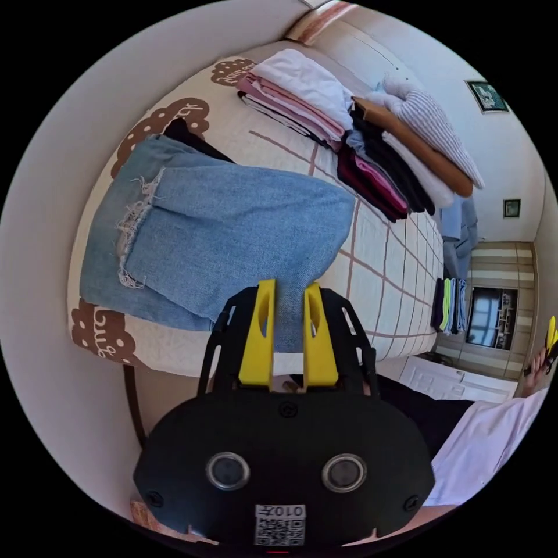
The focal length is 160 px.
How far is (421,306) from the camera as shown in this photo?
0.830 metres

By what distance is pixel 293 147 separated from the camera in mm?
373

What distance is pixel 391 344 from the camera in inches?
25.45

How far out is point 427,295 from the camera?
2.931 ft

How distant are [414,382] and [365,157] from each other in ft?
11.475

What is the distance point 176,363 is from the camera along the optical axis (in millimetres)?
291

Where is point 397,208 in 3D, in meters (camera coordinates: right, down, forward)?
(0.458, -0.300, 0.502)

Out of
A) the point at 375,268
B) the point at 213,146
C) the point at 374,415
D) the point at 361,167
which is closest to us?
the point at 374,415

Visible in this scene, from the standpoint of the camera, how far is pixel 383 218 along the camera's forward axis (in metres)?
0.564

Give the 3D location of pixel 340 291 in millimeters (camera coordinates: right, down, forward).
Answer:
(180, 20, 466)

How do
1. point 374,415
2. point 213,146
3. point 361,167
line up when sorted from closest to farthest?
point 374,415, point 213,146, point 361,167

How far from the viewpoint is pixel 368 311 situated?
535mm

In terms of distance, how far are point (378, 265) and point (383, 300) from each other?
0.143 meters

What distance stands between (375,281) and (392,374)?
106.75 inches

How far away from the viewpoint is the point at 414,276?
2.435ft

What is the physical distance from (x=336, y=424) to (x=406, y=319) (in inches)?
37.00

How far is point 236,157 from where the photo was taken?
30.6 cm

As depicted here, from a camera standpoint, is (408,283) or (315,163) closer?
(315,163)

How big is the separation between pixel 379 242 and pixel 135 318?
77.5 cm

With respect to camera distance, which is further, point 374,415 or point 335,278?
point 335,278

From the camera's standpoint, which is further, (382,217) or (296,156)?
(382,217)

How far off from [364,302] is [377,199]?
0.386 meters

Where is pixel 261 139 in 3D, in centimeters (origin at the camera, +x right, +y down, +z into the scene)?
(-5.1, -38.4, 32.9)
